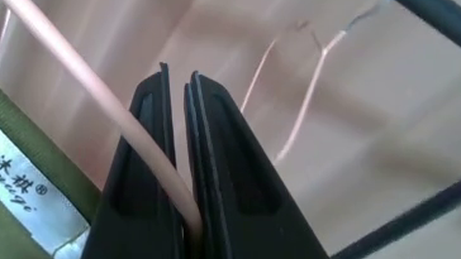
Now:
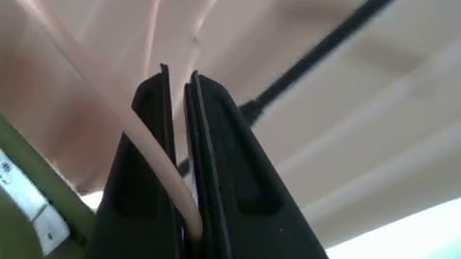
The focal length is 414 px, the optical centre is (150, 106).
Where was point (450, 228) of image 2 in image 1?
out of view
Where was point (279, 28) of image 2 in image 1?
[370, 179]
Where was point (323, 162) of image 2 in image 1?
out of view
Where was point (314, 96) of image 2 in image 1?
out of view
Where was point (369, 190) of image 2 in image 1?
out of view
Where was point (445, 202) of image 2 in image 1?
out of view
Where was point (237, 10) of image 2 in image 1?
[323, 153]
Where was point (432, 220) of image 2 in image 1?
out of view
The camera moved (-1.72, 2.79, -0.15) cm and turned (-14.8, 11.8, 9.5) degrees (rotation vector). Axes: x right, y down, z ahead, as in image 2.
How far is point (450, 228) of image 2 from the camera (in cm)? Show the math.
Same point in image 1: out of view, so can't triangulate
Depth by eye ≈ 101.3 cm
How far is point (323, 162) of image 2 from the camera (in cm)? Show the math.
Same point in image 1: out of view, so can't triangulate
Depth by eye ≈ 112.7 cm
